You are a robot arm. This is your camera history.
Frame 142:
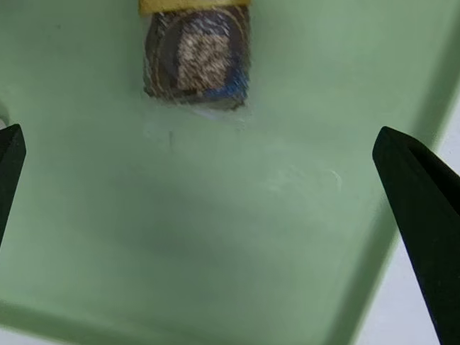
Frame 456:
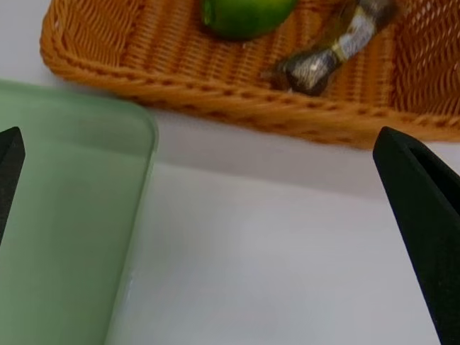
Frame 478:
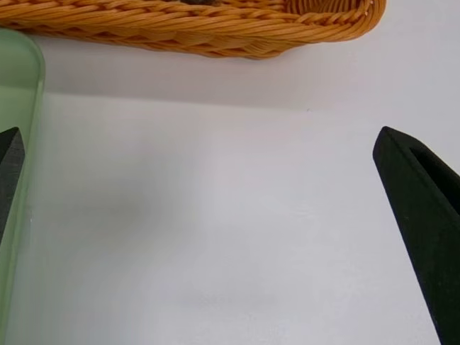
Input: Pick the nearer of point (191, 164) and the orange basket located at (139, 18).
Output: the orange basket located at (139, 18)
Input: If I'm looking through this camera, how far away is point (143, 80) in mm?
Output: 336mm
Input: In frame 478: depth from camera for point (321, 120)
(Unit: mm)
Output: 355mm
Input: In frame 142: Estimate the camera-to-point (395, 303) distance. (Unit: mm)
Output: 241mm
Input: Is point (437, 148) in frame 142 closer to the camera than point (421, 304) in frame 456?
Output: yes
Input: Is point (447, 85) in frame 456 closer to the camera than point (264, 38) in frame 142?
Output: no
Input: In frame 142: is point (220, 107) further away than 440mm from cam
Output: no
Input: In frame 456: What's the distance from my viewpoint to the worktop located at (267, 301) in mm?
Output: 323mm
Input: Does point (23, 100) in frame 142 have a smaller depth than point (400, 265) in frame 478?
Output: yes
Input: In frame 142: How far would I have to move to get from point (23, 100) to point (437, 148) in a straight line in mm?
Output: 188mm
